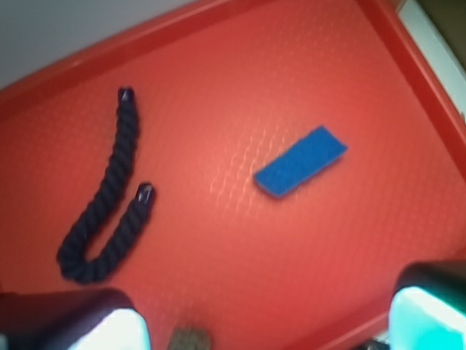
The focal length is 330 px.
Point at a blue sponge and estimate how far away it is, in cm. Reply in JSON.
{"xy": [316, 149], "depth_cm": 25.9}
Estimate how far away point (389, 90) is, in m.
0.283
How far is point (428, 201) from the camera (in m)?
0.269
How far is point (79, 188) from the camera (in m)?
0.257
